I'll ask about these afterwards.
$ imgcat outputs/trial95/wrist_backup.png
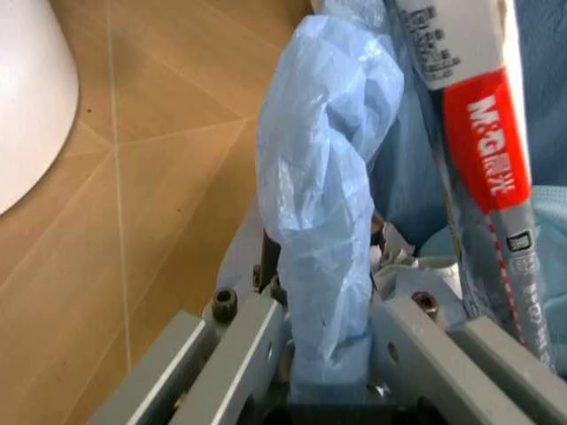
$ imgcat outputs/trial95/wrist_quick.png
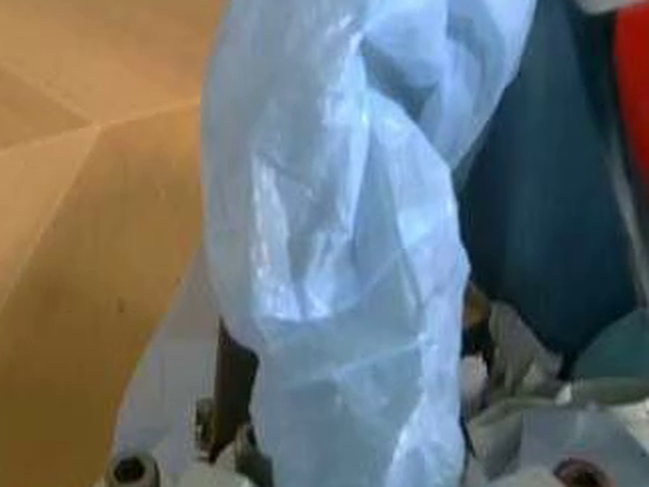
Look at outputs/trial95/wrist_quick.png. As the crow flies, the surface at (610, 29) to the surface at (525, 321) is 131 mm.
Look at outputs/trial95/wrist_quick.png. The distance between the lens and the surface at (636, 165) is 104 mm.
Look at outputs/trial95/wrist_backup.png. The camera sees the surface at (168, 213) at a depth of 407 mm.
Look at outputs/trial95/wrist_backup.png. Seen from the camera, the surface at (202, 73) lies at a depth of 499 mm.
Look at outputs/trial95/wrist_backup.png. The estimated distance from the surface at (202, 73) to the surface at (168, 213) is 206 mm.
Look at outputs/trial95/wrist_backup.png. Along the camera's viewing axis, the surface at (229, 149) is 456 mm out.
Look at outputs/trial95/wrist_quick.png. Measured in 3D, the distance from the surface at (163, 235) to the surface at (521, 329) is 271 mm.
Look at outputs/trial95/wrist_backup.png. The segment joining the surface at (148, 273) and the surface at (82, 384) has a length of 115 mm.
